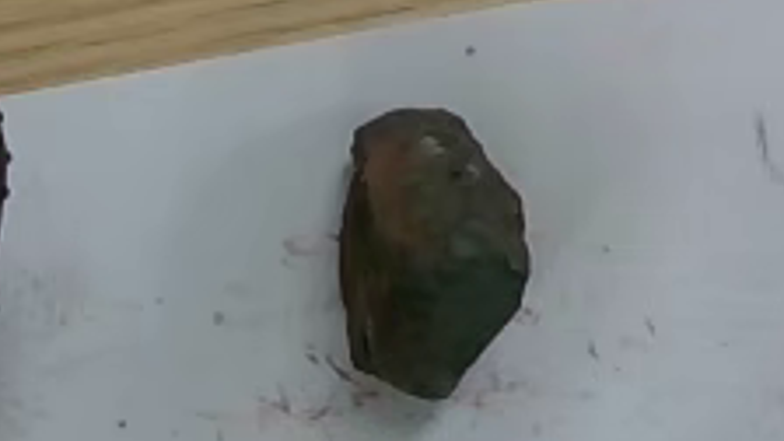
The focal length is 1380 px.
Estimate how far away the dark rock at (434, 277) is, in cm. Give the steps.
Real size ≈ 2.9 cm
Edges: (434, 110), (434, 397)
Size in pixels = 397 - 110 = 287 px
Depth = focal length * real size / size in pixels = 1380 * 2.9 / 287 = 13.9 cm
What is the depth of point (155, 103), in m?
0.149
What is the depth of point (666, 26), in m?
0.153
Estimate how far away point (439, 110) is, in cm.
15.1
